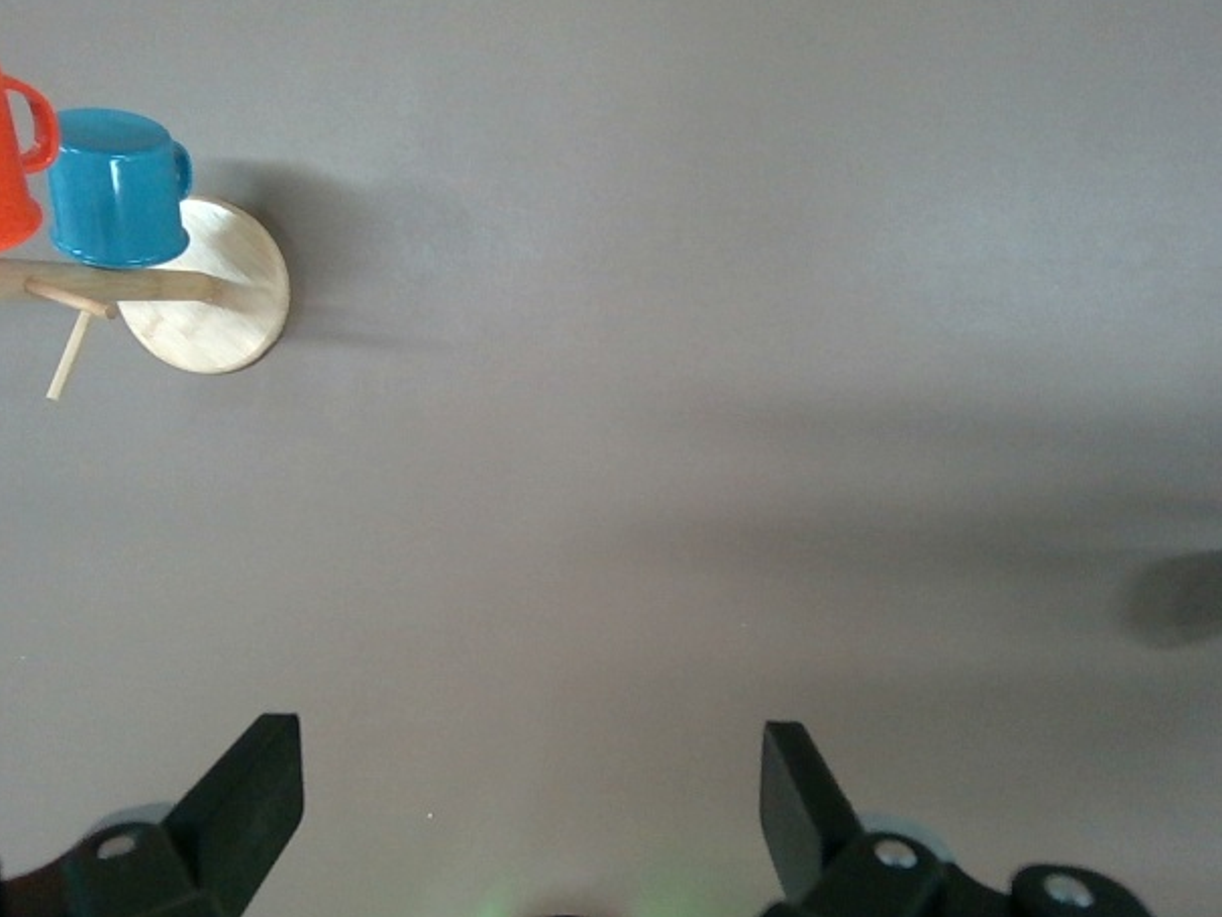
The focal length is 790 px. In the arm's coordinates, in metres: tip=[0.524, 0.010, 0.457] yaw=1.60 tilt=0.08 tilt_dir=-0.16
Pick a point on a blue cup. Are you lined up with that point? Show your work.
Blue cup: pixel (120, 176)
Going straight down, the gripper lands at: (578, 449)
Gap right in the image ≈ -0.251 m
Gap up in the image ≈ 0.182 m
Image right, in the arm's axes = (cos(yaw), sin(yaw)) = (cos(1.60), sin(1.60)) = (-0.029, 1.000)
Image up, in the arm's axes = (-sin(yaw), cos(yaw)) = (-1.000, -0.029)
Move = gap right * image right + gap up * image up = -0.251 * (-0.029, 1.000) + 0.182 * (-1.000, -0.029) = (-0.175, -0.256) m
Target = tip + move = (0.524, 0.010) + (-0.175, -0.256) = (0.349, -0.246) m
Distance to move = sqrt((-0.175)^2 + (-0.256)^2) = 0.310 m
Lined up (within 0.02 m)? 0.310 >= 0.02, so no
